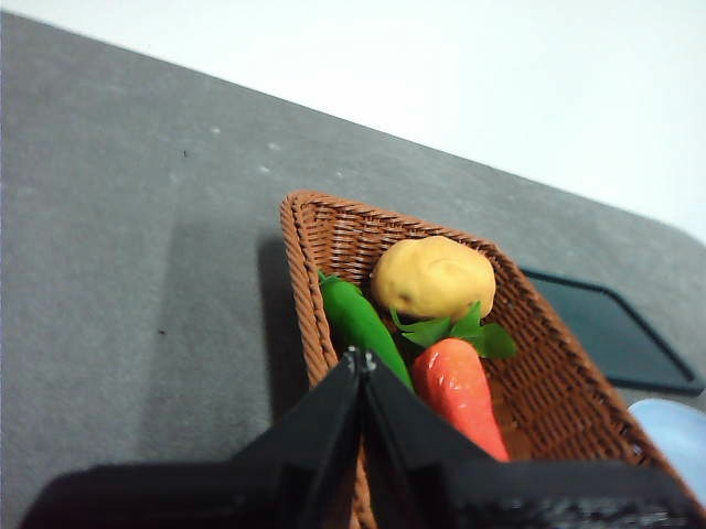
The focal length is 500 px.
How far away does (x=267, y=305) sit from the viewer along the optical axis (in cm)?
34.1

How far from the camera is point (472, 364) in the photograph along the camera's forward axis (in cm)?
29.1

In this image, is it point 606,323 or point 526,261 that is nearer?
point 606,323

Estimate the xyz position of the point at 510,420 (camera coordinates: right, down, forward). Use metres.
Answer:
(0.097, 0.102, 0.328)

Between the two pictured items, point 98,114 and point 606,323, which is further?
point 606,323

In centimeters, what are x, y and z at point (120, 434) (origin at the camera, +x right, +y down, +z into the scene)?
(-10.9, 7.7, 22.8)

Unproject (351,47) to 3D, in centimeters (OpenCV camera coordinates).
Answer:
(-1.4, -31.1, 71.8)

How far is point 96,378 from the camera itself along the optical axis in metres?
0.246

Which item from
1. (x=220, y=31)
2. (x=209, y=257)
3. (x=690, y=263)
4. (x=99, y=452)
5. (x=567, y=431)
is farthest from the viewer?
(x=690, y=263)

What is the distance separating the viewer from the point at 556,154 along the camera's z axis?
91.9 centimetres

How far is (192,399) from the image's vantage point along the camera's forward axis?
0.845 ft

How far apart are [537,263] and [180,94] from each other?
1.551ft

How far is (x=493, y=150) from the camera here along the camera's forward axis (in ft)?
2.889

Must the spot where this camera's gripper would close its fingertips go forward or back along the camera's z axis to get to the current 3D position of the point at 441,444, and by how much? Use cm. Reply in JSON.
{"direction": "back", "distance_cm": 4.9}

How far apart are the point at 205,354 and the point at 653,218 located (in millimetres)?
1069

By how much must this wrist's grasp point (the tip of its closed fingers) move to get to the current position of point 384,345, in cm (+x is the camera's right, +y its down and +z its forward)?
(1.3, 1.9, 15.2)

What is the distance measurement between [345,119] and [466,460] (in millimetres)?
752

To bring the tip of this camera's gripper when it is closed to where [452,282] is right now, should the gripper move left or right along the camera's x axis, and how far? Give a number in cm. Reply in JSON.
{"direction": "right", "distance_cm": 6.3}

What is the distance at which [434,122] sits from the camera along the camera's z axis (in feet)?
2.696

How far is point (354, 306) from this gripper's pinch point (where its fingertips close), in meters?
0.171

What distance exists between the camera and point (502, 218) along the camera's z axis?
69.4cm

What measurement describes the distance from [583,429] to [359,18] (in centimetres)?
61.0

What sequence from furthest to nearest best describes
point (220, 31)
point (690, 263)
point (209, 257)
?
point (690, 263) > point (220, 31) > point (209, 257)

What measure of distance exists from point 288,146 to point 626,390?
17.28 inches

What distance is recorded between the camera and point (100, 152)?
0.417m

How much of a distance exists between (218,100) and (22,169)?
1.032 ft

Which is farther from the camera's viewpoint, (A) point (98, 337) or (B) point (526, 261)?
(B) point (526, 261)
